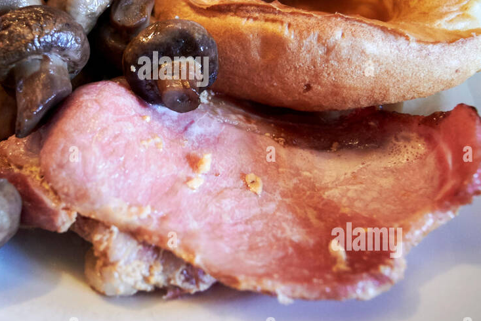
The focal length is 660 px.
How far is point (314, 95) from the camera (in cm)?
22.0
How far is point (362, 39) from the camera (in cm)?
21.2
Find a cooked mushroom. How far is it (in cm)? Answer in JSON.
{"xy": [35, 59], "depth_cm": 20.3}
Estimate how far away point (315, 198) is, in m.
0.207
